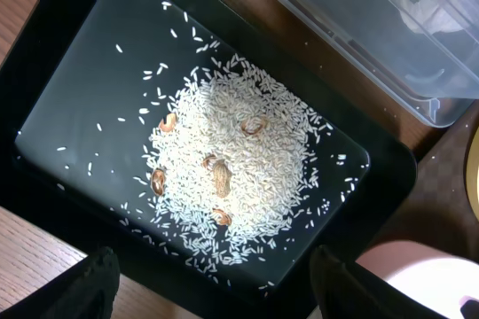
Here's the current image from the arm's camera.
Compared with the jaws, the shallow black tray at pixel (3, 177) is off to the left.
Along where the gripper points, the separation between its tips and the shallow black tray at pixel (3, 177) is 107 millimetres.
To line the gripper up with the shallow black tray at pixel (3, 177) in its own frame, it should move 149 millimetres left and 30 millimetres down.
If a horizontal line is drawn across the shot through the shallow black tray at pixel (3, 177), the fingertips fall below it.
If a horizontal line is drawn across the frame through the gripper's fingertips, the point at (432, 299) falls below it.
